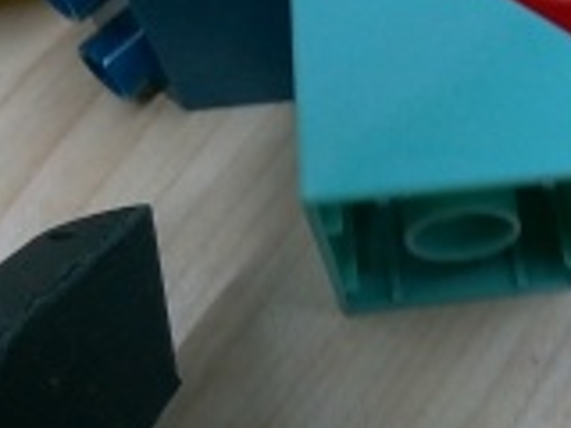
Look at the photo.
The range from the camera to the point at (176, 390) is 98 mm.
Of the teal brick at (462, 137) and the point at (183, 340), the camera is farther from the point at (183, 340).
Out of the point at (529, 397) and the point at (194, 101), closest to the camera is the point at (529, 397).
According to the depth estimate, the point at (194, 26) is 106 mm from the camera.
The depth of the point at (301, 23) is 82 mm.
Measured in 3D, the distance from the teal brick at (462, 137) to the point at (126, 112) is 62 mm.
